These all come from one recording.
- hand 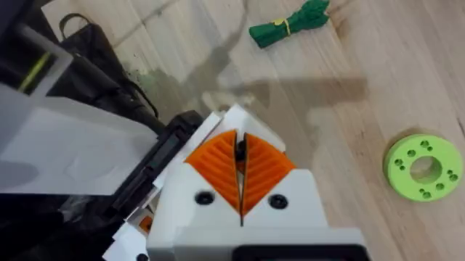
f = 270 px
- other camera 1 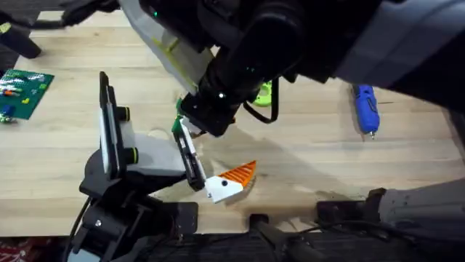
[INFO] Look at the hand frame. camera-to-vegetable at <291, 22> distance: 34.5 cm.
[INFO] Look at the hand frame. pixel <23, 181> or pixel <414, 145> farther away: Pixel <414, 145>.
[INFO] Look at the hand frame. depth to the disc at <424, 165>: 36.8 cm.
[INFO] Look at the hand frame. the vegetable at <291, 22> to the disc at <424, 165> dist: 26.8 cm.
